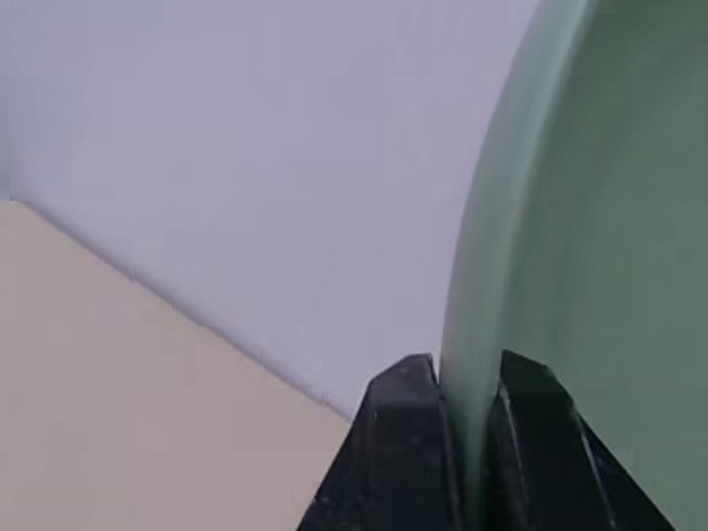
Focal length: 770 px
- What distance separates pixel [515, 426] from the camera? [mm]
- 72 millimetres
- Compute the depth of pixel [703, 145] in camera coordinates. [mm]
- 131 millimetres
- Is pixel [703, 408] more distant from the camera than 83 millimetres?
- yes
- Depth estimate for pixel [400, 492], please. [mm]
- 66 millimetres
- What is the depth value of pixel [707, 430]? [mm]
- 143 millimetres
